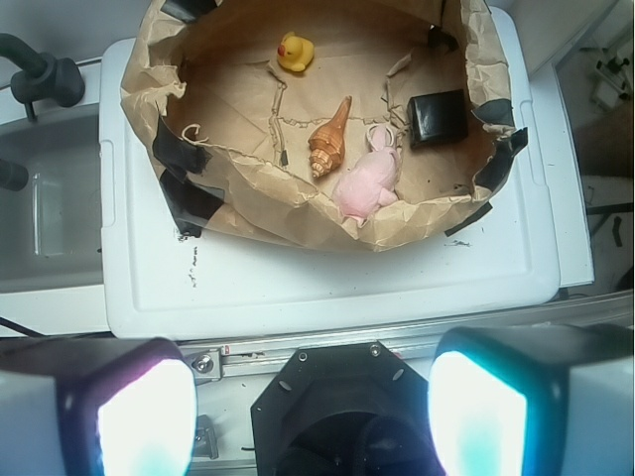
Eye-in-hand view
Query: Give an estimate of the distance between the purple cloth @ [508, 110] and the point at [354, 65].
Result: Can't see any purple cloth.
Query: how far away is the tan striped conch shell from the camera in this shot
Result: 0.269 m.
Query: So how far away from us is the point at [353, 30] in this picture?
Result: 0.294 m.
Query: At which pixel can you see a yellow duck, and how far away, in metres?
Result: [295, 52], 0.283 m
Query: Where in the image do you see a black box, and how far from the camera (in metres)?
Result: [438, 117], 0.270 m
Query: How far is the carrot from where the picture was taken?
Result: No carrot in this image.
Query: Locate the pink plush toy with one point.
Result: [365, 180]
Query: how far away is the point at [357, 96] from the point at [521, 215]
Result: 0.184 m.
